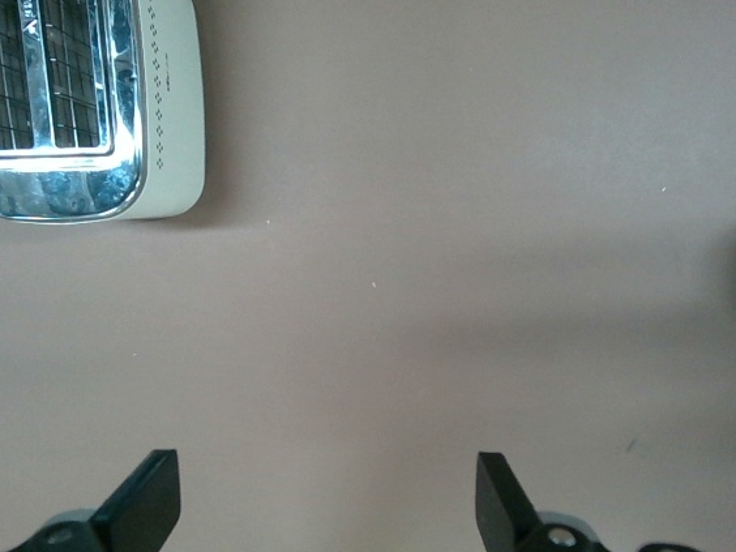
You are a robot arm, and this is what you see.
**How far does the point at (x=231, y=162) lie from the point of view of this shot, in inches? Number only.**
22.2

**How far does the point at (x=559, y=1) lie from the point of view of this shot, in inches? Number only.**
21.5

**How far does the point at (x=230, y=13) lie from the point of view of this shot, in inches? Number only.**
21.3

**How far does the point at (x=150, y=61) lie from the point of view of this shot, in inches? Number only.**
15.9

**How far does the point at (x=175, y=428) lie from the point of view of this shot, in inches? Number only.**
23.9

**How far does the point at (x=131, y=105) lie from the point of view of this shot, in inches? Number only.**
15.3

